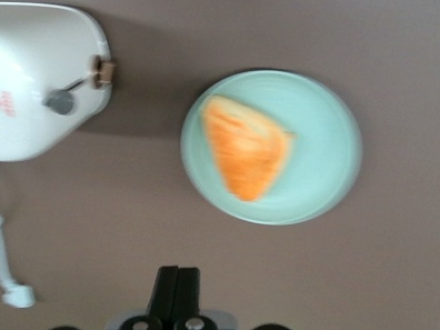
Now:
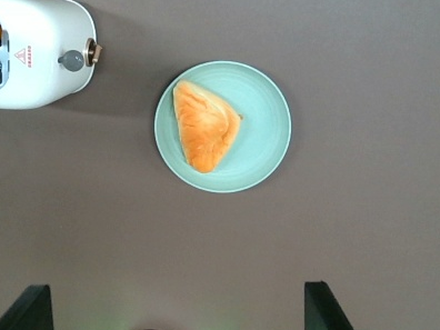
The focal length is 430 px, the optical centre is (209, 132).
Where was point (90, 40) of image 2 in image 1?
[95, 57]
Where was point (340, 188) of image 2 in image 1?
[424, 215]
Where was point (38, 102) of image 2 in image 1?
[33, 152]
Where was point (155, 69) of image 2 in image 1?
[180, 82]
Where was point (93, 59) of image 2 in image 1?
[101, 80]
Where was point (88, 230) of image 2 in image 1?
[126, 257]
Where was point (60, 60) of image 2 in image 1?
[48, 102]
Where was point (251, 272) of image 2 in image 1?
[313, 305]
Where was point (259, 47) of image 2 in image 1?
[311, 46]
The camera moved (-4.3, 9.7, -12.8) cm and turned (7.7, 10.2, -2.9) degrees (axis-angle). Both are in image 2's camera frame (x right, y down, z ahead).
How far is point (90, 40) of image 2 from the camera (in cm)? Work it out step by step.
In image 1: (95, 57)
Lens distortion: small
With the camera's turn undone = (95, 57) rotated by (-7.7, -10.2, 2.9) degrees = (13, 105)
Disparity in x = 13 - 90 = -77 px
Pixels from centre = 13 - 209 = -196 px
Depth = (focal length · move right - pixels from centre · move ahead) / disparity = (430 · (-4.3) - (-196) · (-12.8)) / (-77) = (-1849 - 2508.8) / (-77) = -4357.8 / (-77) = 56.6 cm
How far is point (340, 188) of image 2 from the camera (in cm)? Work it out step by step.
In image 1: (424, 215)
Lens distortion: small
With the camera's turn undone = (424, 215) rotated by (-7.7, -10.2, 2.9) degrees = (335, 278)
Disparity in y = 278 - 188 = 90 px
Pixels from centre = 278 - 132 = 146 px
Depth = (focal length · move down - pixels from centre · move ahead) / disparity = (430 · 9.7 - 146 · (-12.8)) / 90 = (4171 - (-1868.8)) / 90 = 6039.8 / 90 = 67.1 cm
